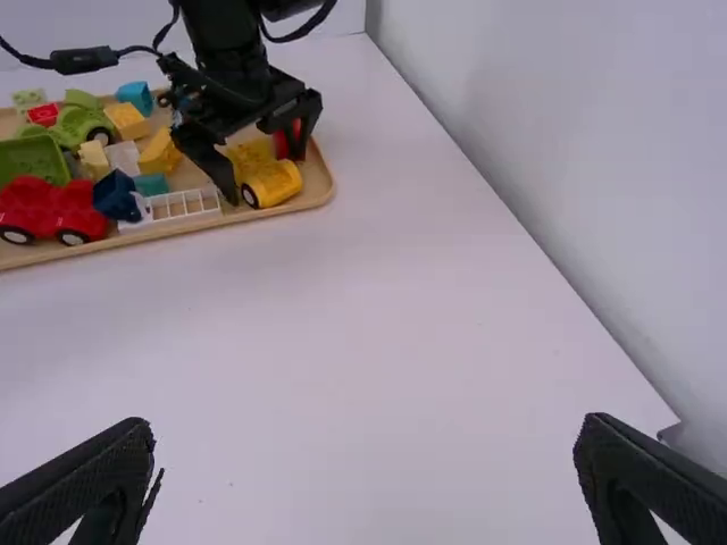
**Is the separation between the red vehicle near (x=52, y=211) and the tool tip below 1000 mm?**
yes

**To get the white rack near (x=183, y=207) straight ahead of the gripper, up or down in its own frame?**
down

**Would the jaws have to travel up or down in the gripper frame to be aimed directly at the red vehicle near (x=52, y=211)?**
down

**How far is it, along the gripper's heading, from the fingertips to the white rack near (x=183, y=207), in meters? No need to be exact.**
about 0.36 m

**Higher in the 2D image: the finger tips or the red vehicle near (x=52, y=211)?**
the red vehicle near (x=52, y=211)

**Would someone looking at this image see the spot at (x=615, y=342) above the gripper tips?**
yes

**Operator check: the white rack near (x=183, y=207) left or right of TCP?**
left

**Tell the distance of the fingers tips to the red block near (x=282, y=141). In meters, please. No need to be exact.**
about 0.45 m

